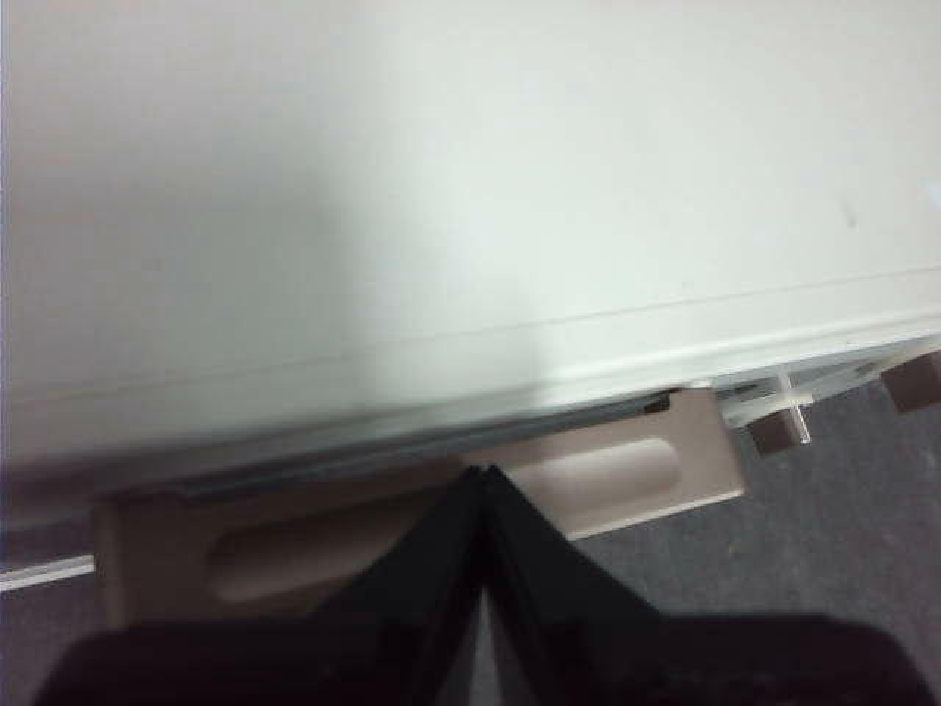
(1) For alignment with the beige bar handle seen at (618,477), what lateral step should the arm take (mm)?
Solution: Right by 29 mm.
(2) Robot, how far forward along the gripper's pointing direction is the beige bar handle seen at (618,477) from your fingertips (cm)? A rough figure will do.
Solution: 2 cm.
